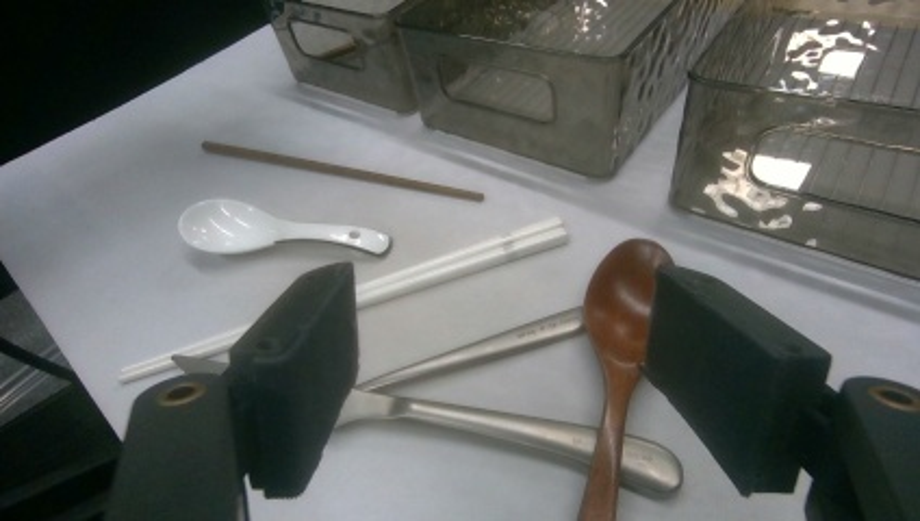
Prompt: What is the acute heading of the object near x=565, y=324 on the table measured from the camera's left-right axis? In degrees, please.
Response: 16

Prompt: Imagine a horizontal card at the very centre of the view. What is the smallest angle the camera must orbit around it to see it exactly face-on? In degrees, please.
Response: 42

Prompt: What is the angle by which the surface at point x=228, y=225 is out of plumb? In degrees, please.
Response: 69

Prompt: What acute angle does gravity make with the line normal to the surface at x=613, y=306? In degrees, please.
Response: 18

